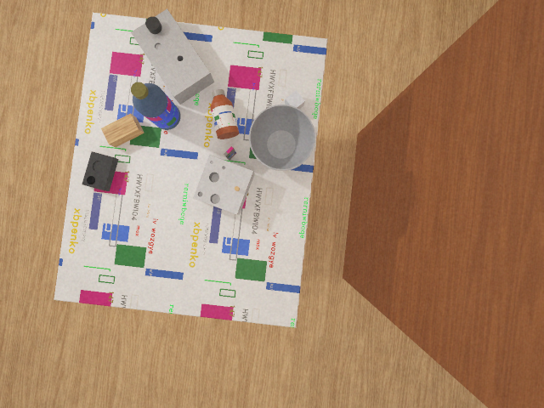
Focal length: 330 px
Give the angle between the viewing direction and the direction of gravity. 2 degrees
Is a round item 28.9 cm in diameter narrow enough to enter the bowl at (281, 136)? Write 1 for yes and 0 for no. 0
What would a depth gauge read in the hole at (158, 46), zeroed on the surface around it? 0.5 cm
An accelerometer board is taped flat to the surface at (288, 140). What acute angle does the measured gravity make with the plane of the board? 90 degrees
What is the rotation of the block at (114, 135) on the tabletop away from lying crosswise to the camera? 27 degrees
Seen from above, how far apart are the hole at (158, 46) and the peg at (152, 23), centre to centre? 4.5 cm
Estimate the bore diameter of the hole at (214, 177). 2.4 cm
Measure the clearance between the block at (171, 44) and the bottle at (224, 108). 3.1 cm
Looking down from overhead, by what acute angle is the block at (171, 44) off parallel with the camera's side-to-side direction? 56 degrees
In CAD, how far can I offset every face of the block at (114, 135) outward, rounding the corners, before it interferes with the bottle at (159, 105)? 3.4 cm
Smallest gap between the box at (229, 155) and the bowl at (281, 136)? 3.9 cm
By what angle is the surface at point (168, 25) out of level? 0 degrees
